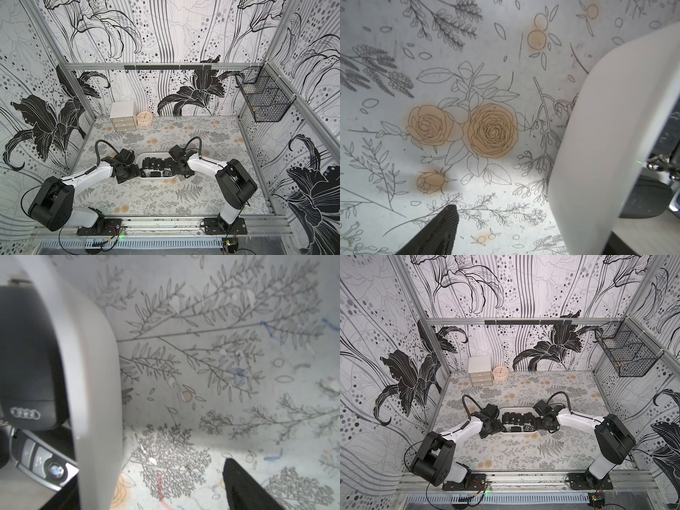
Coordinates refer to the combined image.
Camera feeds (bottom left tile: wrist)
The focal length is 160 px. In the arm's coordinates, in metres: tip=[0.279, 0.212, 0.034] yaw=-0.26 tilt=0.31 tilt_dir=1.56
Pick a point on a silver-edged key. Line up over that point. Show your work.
Silver-edged key: at (45, 463)
Where the gripper would land: (165, 445)
Gap right in the image ≈ -0.078 m
Gap up in the image ≈ -0.003 m
Image right, in the arm's axes = (cos(yaw), sin(yaw)) = (cos(-0.26), sin(-0.26)) = (0.966, -0.257)
Image up, in the arm's axes = (-sin(yaw), cos(yaw)) = (0.257, 0.966)
Move = gap right × image right + gap up × image up = -0.078 × (0.966, -0.257) + (-0.003) × (0.257, 0.966) = (-0.076, 0.017) m
Goal = tip + move = (0.279, 0.212) + (-0.076, 0.017) = (0.203, 0.229) m
Distance to move = √((-0.076)² + 0.017²) = 0.078 m
Lined up before moving (within 0.02 m)? 0.078 ≥ 0.02, so no
